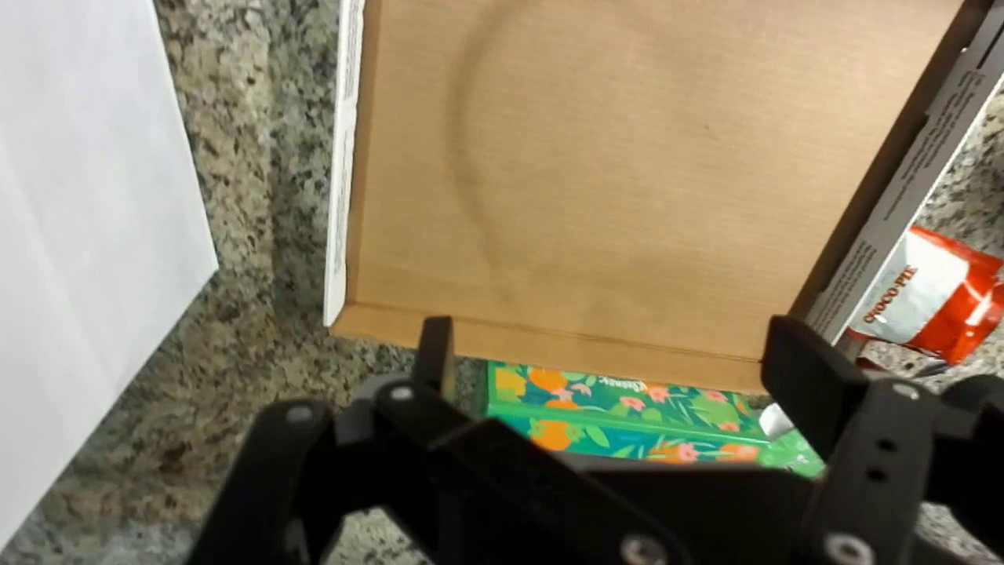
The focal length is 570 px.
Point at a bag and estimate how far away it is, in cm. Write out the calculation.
Location: (932, 307)
Endpoints: (914, 349), (957, 242)
Apparent span = √((957 − 914)² + (349 − 242)²) = 115 px
Actual span ≈ 8.8 cm
Depth = focal length × actual span ÷ apparent span = 570 × 8.8 ÷ 115 = 43.6 cm
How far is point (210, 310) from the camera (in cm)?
47.7
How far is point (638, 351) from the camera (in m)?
0.497
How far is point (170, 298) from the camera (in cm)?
38.4
